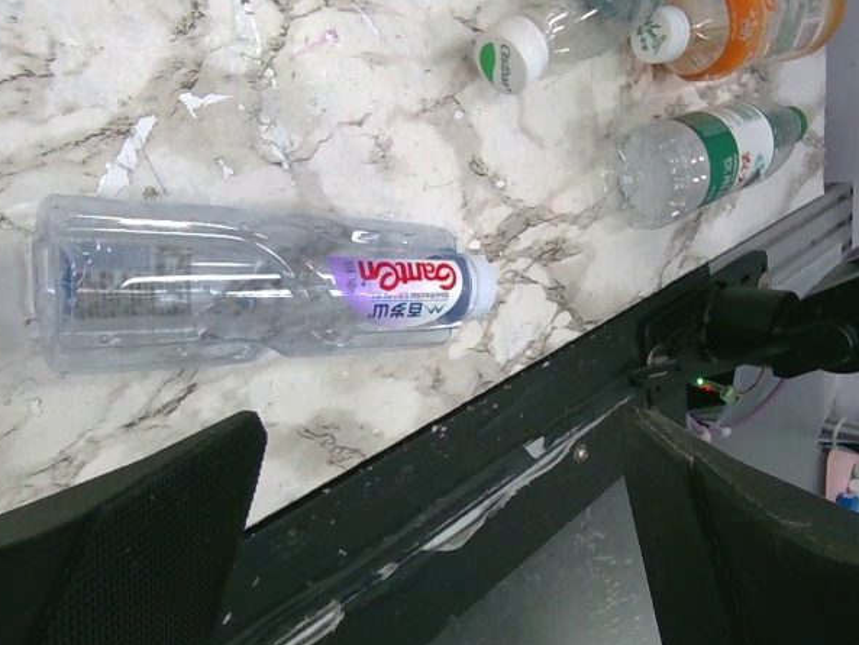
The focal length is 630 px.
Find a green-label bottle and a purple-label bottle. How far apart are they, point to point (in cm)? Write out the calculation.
Green-label bottle: at (707, 154), depth ≈ 37.2 cm
Purple-label bottle: at (257, 286), depth ≈ 21.7 cm
Difference across the image ≈ 23.4 cm
Depth difference = 37.2 - 21.7 = 15.5 cm
Total distance = sqrt(difference across the image^2 + depth difference^2) = sqrt(23.4^2 + 15.5^2) = 28.1 cm
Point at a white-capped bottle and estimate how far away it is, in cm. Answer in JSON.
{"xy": [532, 48], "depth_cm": 28.5}
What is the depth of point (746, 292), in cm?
49.3
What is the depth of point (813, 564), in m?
0.07
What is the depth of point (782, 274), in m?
0.62
